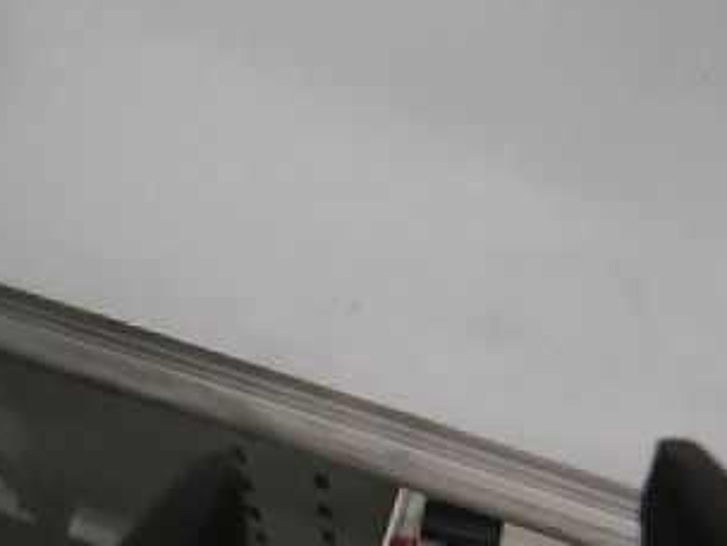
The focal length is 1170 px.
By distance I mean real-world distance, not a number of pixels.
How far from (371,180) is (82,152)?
0.079 metres

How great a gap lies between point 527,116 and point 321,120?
5.2 cm

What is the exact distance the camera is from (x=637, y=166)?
0.909 ft

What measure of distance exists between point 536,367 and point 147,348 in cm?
10.7

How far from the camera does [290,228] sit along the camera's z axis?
0.307 metres

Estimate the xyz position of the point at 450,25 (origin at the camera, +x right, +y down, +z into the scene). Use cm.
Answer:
(2.1, -5.9, 27.7)

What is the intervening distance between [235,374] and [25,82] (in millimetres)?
95

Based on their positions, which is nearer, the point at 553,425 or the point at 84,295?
the point at 553,425

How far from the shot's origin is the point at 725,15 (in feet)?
0.851

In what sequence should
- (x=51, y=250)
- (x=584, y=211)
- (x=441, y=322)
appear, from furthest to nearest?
(x=51, y=250) → (x=441, y=322) → (x=584, y=211)

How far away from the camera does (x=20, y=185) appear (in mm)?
323

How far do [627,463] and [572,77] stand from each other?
10.2 cm

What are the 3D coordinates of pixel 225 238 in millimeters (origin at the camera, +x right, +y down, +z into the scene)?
(-36, -9, 313)

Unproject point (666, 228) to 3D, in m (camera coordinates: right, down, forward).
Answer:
(0.074, -0.011, 0.281)

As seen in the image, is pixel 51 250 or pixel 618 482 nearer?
pixel 618 482

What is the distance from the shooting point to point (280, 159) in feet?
0.988

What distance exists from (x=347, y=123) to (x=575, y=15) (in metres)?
0.063

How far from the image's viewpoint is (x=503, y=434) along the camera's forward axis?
310 mm

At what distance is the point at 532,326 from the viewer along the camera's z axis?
11.76 inches

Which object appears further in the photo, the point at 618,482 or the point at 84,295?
the point at 84,295

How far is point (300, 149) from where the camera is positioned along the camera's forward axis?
0.981 feet

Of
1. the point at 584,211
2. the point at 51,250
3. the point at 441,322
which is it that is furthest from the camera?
the point at 51,250

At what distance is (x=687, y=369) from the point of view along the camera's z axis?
291 millimetres
